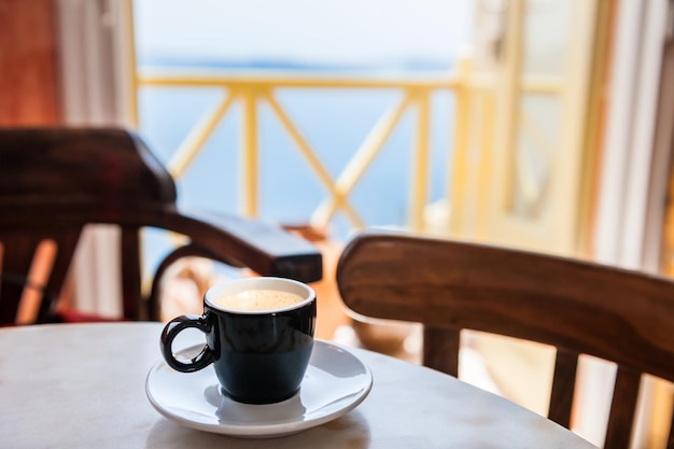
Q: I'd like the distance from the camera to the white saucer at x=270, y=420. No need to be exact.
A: 23 in
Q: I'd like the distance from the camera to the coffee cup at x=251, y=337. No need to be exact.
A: 23 in
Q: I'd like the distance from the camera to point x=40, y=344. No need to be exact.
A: 25 in
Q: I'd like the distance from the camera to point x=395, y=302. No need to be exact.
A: 27 in
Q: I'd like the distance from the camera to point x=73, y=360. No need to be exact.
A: 25 in
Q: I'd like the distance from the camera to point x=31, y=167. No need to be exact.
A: 33 in
